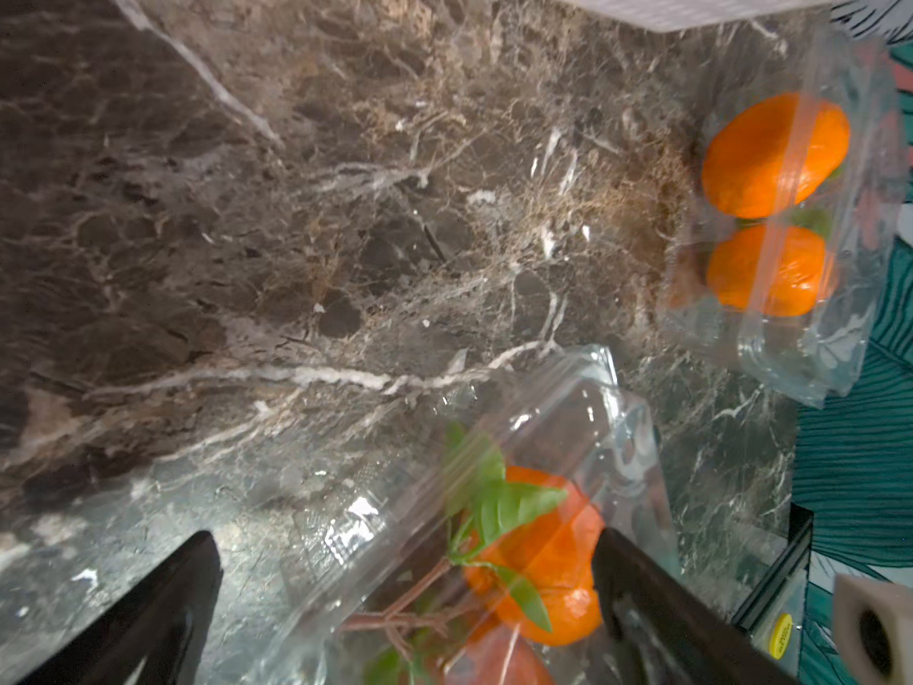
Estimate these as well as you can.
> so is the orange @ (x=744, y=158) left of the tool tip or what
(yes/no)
no
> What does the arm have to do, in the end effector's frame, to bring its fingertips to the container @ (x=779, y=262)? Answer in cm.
right: 18.8cm; up: 3.1cm; forward: 12.2cm
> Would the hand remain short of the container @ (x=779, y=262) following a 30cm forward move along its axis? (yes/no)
no
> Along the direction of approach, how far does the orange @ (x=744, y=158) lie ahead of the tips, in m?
0.176m
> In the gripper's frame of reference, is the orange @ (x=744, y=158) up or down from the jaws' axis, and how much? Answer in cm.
up: 7.2cm
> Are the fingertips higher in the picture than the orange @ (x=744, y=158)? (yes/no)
no
